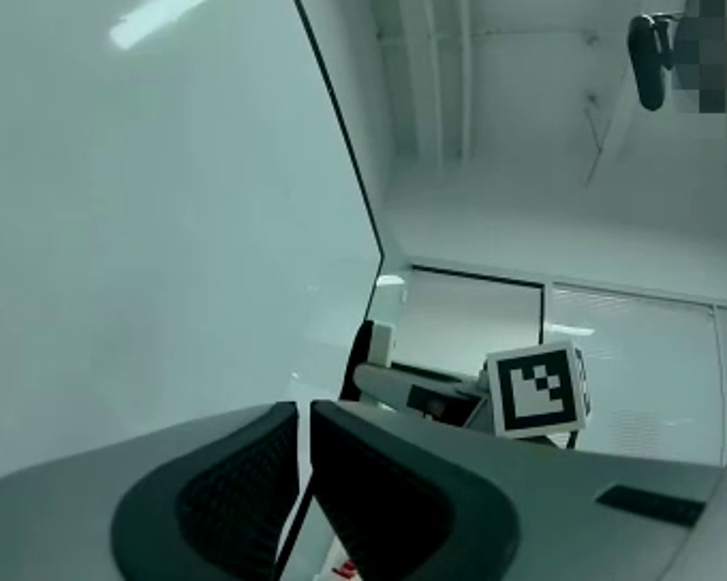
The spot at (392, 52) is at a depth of 1910 mm.
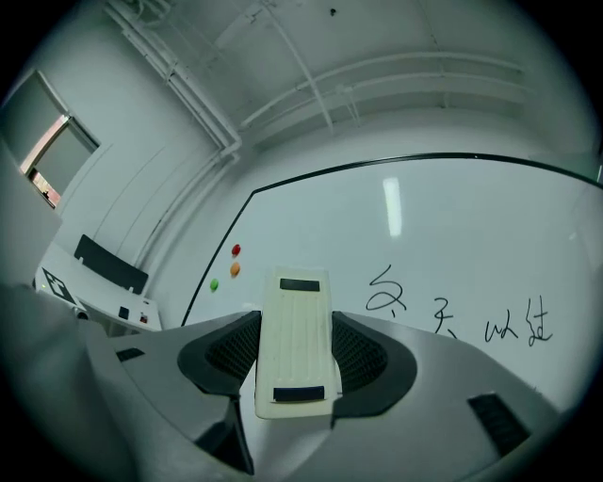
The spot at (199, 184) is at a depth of 1469 mm.
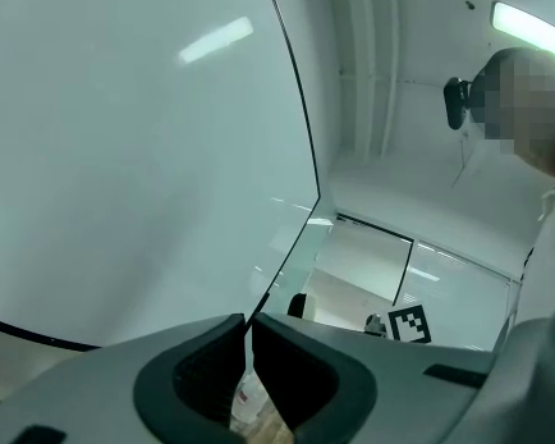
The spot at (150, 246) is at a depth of 303 mm.
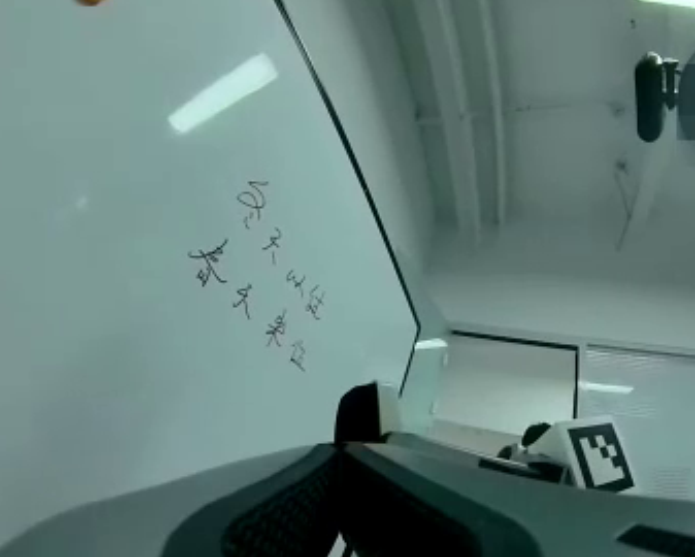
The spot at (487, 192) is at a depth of 2498 mm.
